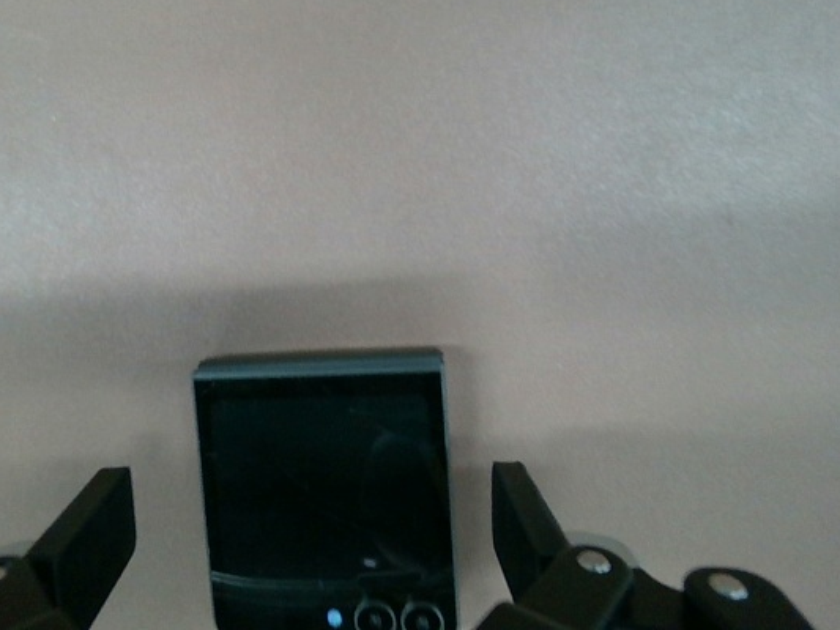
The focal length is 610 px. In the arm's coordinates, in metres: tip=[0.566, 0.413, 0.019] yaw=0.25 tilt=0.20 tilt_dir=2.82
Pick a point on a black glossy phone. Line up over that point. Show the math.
Black glossy phone: pixel (323, 481)
Going straight down, the gripper lands at: (317, 469)
Offset right in the image ≈ 0.002 m
Offset up in the image ≈ -0.003 m
Image right, in the arm's axes = (cos(yaw), sin(yaw)) = (cos(0.25), sin(0.25)) = (0.969, 0.247)
Image up, in the arm's axes = (-sin(yaw), cos(yaw)) = (-0.247, 0.969)
Move = offset right × image right + offset up × image up = 0.002 × (0.969, 0.247) + (-0.003) × (-0.247, 0.969) = (0.003, -0.002) m
Goal = tip + move = (0.566, 0.413) + (0.003, -0.002) = (0.569, 0.411) m
Length of the move = √(0.003² + (-0.002)²) = 0.004 m
Lined up to begin with (within 0.02 m)? 0.004 < 0.02, so yes
